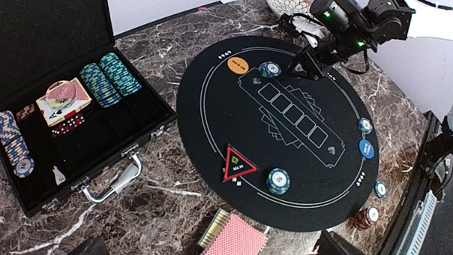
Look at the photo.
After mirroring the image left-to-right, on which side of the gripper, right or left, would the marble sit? right
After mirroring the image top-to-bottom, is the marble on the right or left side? left
